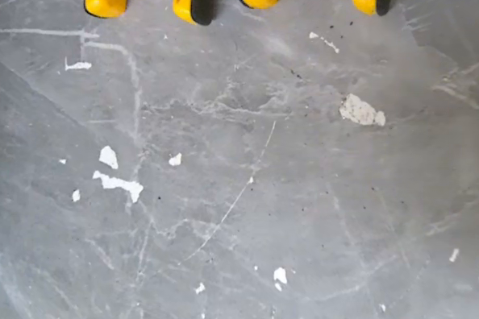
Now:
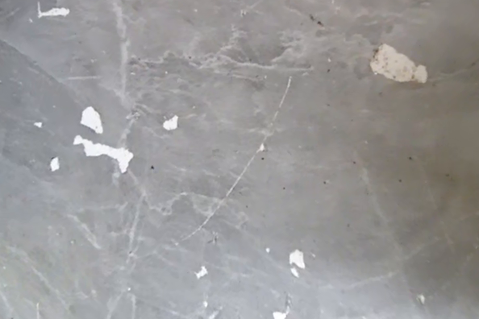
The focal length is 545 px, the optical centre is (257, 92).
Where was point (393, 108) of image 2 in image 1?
[359, 146]
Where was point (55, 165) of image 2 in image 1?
[76, 196]
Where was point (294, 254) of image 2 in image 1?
[278, 271]
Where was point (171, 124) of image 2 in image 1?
[175, 160]
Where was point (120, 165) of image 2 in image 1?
[132, 196]
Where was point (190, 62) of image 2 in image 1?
[192, 108]
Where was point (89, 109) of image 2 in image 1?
[106, 148]
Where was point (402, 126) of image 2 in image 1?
[366, 161]
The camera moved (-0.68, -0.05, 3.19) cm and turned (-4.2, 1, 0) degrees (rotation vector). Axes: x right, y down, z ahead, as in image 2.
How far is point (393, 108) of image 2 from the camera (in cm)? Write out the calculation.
Same point in image 1: (359, 146)
Lens distortion: small
Corrected for the turn = (359, 146) rotated by (4.2, -1, 0) degrees = (349, 106)
Parallax in x = 349 - 393 = -44 px
Pixels from centre = 349 - 257 = 92 px
Depth = (focal length * move right - pixels from centre * move ahead) / parallax = (545 * (-0.68) - 92 * 3.19) / (-44) = (-370.6 - 293.48) / (-44) = -664.08 / (-44) = 15.1 cm
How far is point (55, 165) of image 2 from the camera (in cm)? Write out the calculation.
Same point in image 1: (76, 196)
Lens distortion: small, but non-square pixels can throw off triangulation
Estimated depth ≈ 18.7 cm
